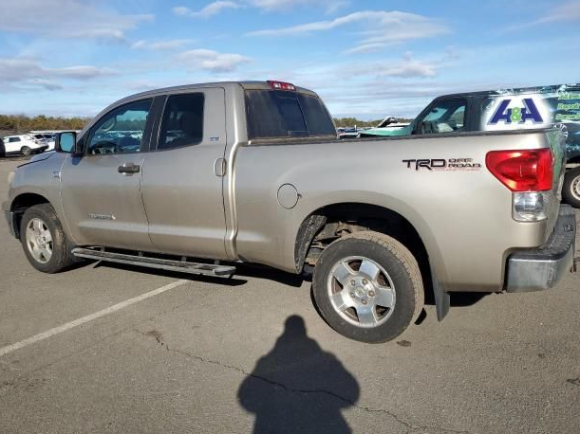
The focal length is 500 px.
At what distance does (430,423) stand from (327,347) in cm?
111

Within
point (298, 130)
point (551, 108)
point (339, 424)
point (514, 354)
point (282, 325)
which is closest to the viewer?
point (339, 424)

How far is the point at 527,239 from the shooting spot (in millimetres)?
3127

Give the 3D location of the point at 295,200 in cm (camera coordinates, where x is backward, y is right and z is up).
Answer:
(-386, 4, 13)

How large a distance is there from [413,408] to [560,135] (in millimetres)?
2453

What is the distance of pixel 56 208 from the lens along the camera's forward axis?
5540 millimetres

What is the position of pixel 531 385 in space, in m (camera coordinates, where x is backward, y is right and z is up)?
(-3.09, 1.50, -1.05)

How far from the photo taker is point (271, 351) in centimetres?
373

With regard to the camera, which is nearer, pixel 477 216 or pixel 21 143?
pixel 477 216

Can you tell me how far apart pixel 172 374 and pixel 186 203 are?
1.59 metres

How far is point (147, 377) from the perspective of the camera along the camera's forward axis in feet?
11.1

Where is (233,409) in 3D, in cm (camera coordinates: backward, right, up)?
(-296, -34, -115)

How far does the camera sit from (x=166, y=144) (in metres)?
4.71

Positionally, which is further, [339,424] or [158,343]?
[158,343]

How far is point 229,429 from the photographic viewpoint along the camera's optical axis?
2.76m

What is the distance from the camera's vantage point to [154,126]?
4789mm

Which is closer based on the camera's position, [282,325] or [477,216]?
[477,216]

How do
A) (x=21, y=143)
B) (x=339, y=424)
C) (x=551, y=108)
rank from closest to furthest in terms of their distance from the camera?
(x=339, y=424)
(x=551, y=108)
(x=21, y=143)

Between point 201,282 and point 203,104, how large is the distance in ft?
6.33

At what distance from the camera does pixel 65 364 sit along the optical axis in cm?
360

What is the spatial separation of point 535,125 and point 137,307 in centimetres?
709

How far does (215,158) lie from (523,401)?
2.89 m

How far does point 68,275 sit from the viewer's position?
5845 millimetres
